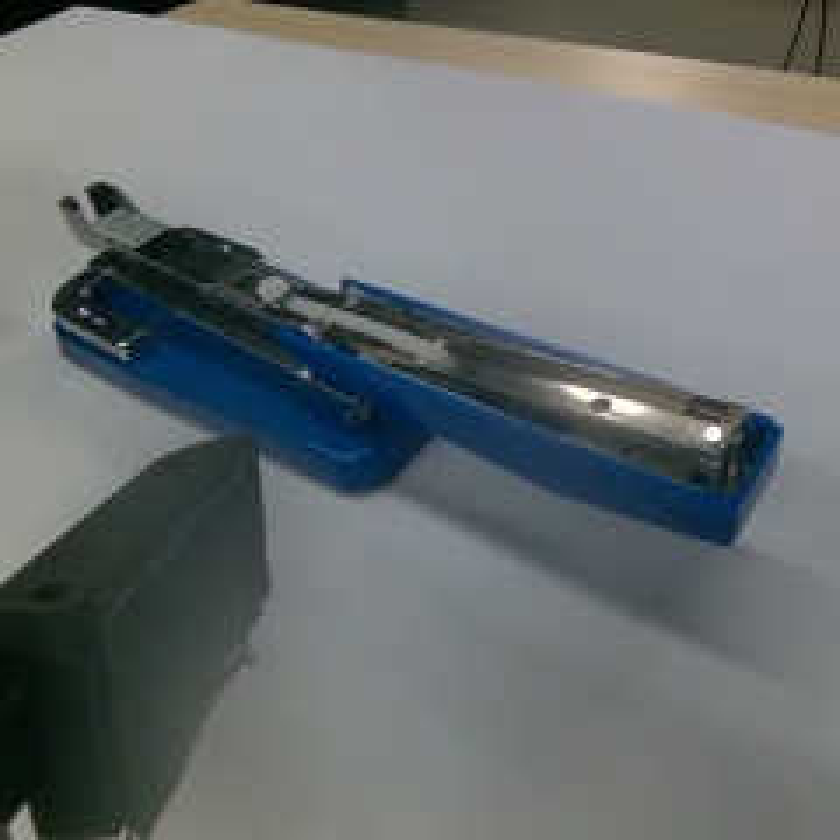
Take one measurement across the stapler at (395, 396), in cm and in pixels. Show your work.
Actual size ≈ 4.6 cm
Edges: (362, 491), (427, 306)
Size in the image = sqrt((427 - 362)^2 + (491 - 306)^2) = 196 px
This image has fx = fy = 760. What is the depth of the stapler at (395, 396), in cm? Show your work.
Distance from the camera = focal length * actual size / size in the image = 760 * 4.6 / 196 = 17.8 cm
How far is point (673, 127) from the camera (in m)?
0.302
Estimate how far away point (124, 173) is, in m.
0.321
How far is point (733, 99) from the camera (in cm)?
36.7
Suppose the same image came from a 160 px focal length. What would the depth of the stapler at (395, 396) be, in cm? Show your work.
Distance from the camera = focal length * actual size / size in the image = 160 * 4.6 / 196 = 3.8 cm
